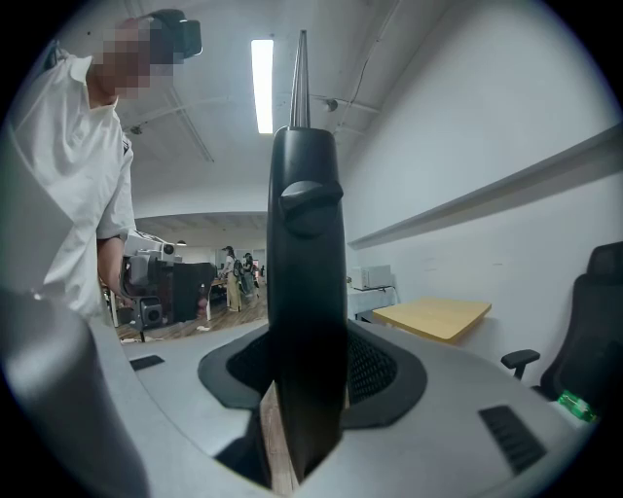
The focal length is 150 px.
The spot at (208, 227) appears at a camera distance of 5.2 metres.
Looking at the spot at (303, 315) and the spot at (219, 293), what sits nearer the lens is the spot at (303, 315).
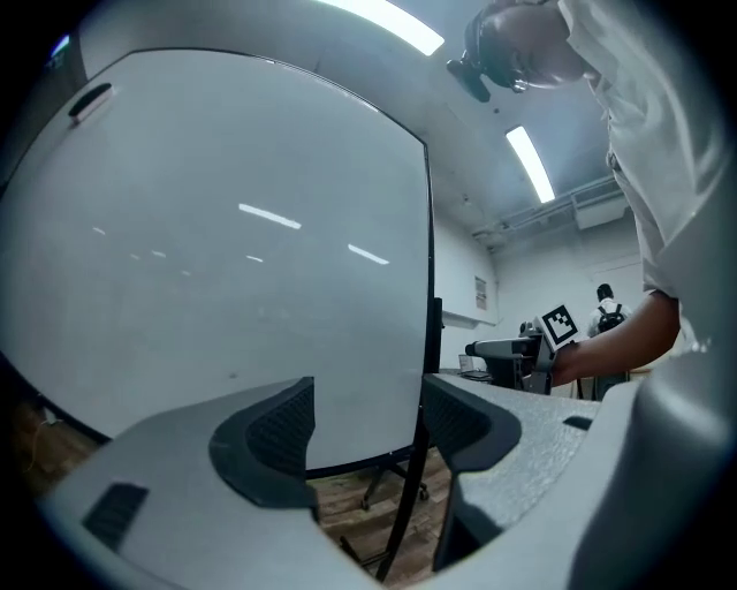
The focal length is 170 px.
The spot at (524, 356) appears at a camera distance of 0.2 metres.
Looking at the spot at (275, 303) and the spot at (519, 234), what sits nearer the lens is the spot at (275, 303).
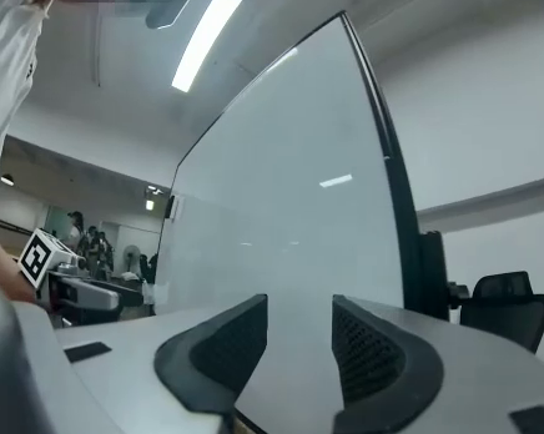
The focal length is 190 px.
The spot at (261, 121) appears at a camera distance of 0.4 metres.
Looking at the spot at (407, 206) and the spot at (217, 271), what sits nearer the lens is the spot at (407, 206).
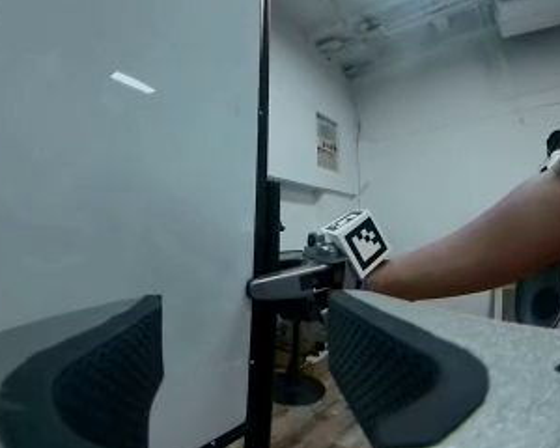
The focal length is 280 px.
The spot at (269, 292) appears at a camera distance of 0.3 metres.
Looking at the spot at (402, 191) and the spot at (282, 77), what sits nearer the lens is the spot at (282, 77).
